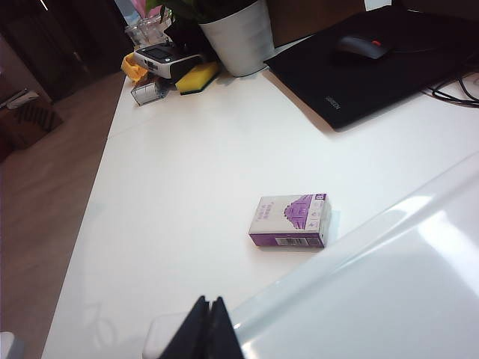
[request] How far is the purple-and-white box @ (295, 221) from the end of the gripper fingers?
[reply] 24.7 cm
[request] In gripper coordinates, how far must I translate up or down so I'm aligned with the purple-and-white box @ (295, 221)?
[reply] down 12.9 cm
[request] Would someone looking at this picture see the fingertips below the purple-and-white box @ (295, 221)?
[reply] yes
